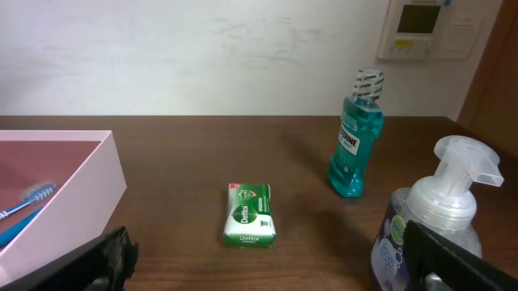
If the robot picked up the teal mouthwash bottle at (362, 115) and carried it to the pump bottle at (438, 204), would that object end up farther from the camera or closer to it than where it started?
Closer.
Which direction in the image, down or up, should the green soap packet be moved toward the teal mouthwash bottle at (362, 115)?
Up.
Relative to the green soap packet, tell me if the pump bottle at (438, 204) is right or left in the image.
Right.
